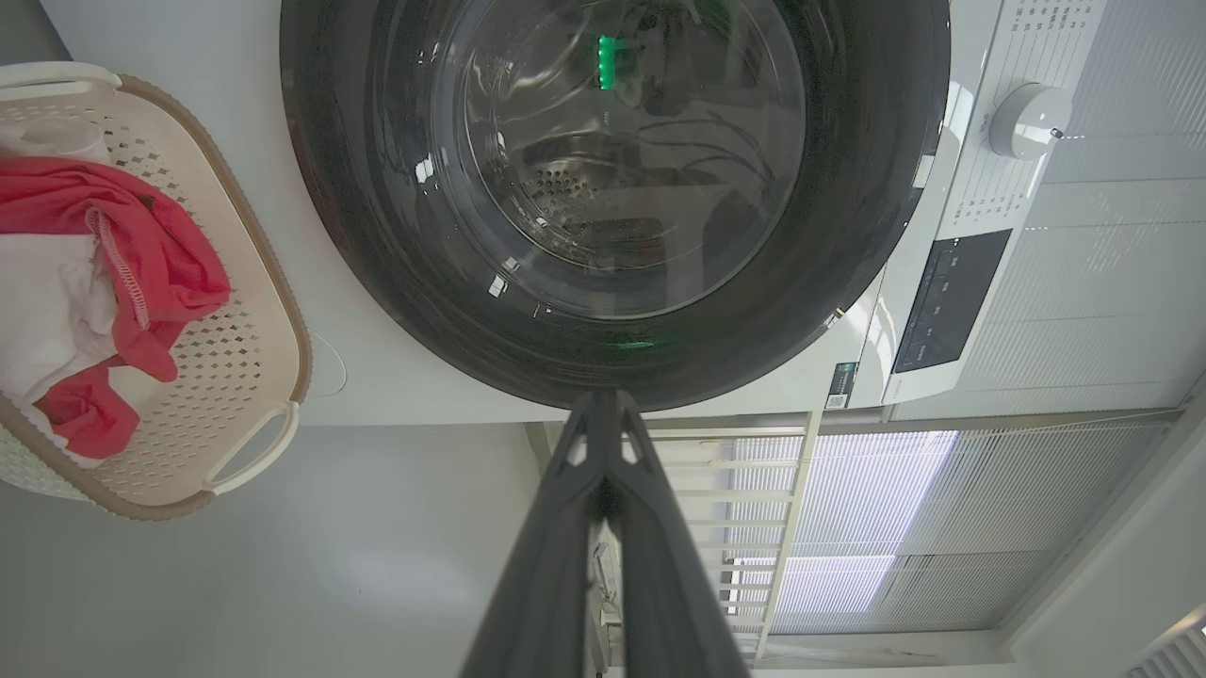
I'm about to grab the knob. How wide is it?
It measures about 50 millimetres.

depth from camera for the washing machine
That's 422 millimetres.

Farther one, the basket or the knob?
The basket is further.

